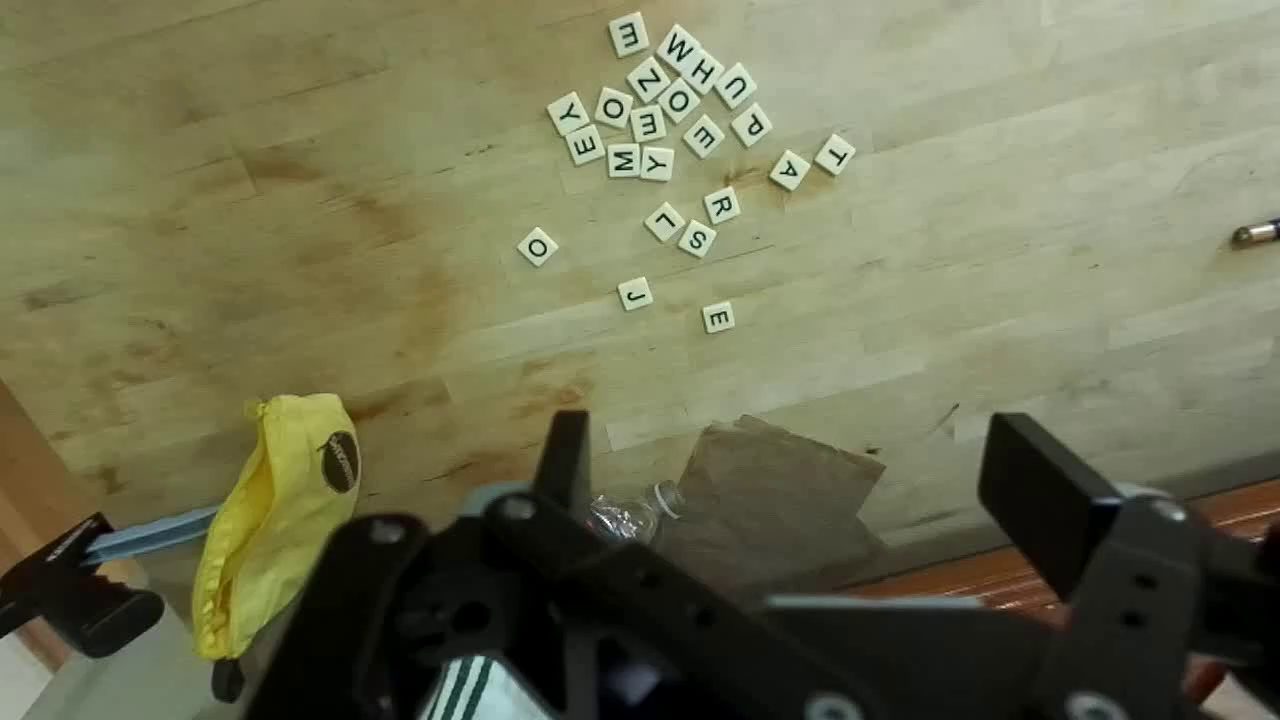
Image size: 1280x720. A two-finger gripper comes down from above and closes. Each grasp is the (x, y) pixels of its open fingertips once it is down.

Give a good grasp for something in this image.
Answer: [[196, 525], [313, 563]]

